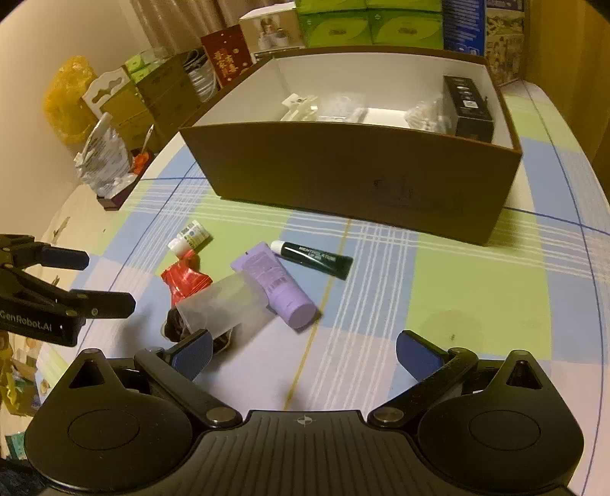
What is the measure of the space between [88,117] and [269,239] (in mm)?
1427

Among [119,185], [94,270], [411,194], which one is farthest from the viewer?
[119,185]

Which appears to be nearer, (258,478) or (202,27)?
(258,478)

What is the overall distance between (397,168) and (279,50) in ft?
1.500

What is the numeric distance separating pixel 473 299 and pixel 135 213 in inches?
19.23

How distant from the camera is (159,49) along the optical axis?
990 millimetres

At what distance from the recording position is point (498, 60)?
347 millimetres

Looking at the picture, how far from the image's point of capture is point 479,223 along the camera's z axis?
0.741 ft

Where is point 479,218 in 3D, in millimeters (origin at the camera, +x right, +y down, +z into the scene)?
(159, -39, 222)

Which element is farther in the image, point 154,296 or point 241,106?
point 241,106

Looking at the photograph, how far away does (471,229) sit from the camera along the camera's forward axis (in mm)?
238

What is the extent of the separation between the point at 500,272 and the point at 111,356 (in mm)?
433

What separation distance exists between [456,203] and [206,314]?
0.236 m

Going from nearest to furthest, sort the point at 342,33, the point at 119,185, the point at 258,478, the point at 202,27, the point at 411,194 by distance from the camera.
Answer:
the point at 258,478, the point at 411,194, the point at 342,33, the point at 119,185, the point at 202,27

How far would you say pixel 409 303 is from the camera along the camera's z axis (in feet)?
0.777

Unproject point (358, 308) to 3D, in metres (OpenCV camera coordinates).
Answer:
(0.047, 0.041, 0.246)

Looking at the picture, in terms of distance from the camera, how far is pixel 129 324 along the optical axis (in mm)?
288

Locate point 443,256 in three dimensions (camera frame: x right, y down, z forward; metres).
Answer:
(0.135, -0.005, 0.253)

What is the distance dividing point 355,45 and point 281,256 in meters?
0.330

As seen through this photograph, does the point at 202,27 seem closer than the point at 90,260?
No

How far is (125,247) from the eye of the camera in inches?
14.56

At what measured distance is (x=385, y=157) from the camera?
0.702 ft

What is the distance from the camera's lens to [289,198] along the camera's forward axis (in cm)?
31.6
